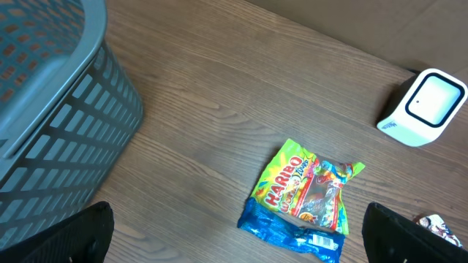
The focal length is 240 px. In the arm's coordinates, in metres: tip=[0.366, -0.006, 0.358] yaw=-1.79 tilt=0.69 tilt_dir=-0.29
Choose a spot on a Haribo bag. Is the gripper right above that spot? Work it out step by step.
Haribo bag: at (303, 180)
Spot straight below the gripper: (222, 193)
Error right in the image: about 0.147 m
Error up in the image: about 0.025 m
Image right, in the arm's axes = (cos(yaw), sin(yaw)) = (cos(-1.79), sin(-1.79)) = (-0.217, -0.976)
Image up, in the arm's axes = (-sin(yaw), cos(yaw)) = (0.976, -0.217)
Move = error right * image right + error up * image up = 0.147 * (-0.217, -0.976) + 0.025 * (0.976, -0.217) = (-0.007, -0.149) m
New position = tip + move = (0.366, -0.006) + (-0.007, -0.149) = (0.359, -0.155) m
Length of the move = sqrt((-0.007)^2 + (-0.149)^2) = 0.149 m
Lined up (within 0.02 m)? 0.149 >= 0.02, so no
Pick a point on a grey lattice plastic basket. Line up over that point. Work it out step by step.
Grey lattice plastic basket: at (72, 109)
Spot straight below the gripper: (222, 193)
Error right in the image: about -0.158 m
Error up in the image: about 0.087 m
Image right, in the arm's axes = (cos(yaw), sin(yaw)) = (cos(-1.79), sin(-1.79)) = (-0.217, -0.976)
Image up, in the arm's axes = (-sin(yaw), cos(yaw)) = (0.976, -0.217)
Move = error right * image right + error up * image up = -0.158 * (-0.217, -0.976) + 0.087 * (0.976, -0.217) = (0.119, 0.135) m
New position = tip + move = (0.366, -0.006) + (0.119, 0.135) = (0.485, 0.129) m
Length of the move = sqrt(0.119^2 + 0.135^2) = 0.180 m
Lined up before moving (within 0.02 m)? 0.180 >= 0.02, so no
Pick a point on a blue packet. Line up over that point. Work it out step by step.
Blue packet: at (304, 240)
Spot straight below the gripper: (222, 193)
Error right in the image: about 0.139 m
Error up in the image: about -0.077 m
Image right, in the arm's axes = (cos(yaw), sin(yaw)) = (cos(-1.79), sin(-1.79)) = (-0.217, -0.976)
Image up, in the arm's axes = (-sin(yaw), cos(yaw)) = (0.976, -0.217)
Move = error right * image right + error up * image up = 0.139 * (-0.217, -0.976) + (-0.077) * (0.976, -0.217) = (-0.105, -0.119) m
New position = tip + move = (0.366, -0.006) + (-0.105, -0.119) = (0.261, -0.125) m
Length of the move = sqrt((-0.105)^2 + (-0.119)^2) = 0.159 m
Lined up before moving (within 0.02 m)? 0.159 >= 0.02, so no
